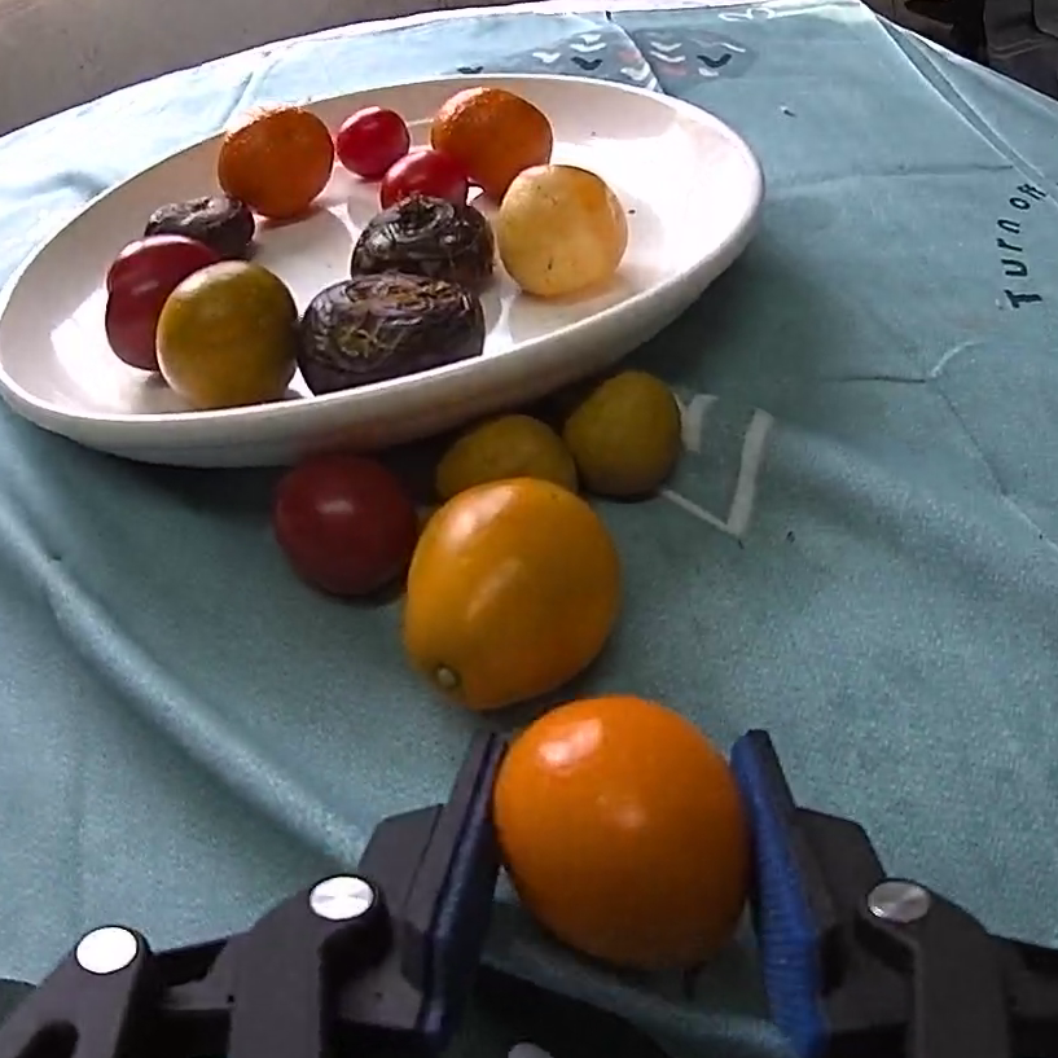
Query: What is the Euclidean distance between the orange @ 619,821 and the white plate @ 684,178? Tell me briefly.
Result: Approximately 0.233 m.
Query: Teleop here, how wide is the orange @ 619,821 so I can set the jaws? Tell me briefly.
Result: That'd be about 0.033 m.
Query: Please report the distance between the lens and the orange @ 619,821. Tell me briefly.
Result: About 0.094 m.
